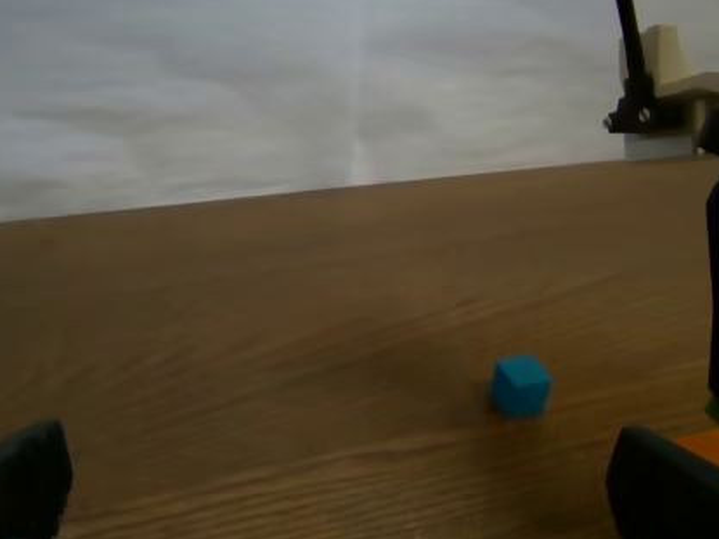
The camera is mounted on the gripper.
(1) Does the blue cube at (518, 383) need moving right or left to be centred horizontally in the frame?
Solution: left
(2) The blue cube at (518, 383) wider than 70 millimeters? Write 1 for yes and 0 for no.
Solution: 0
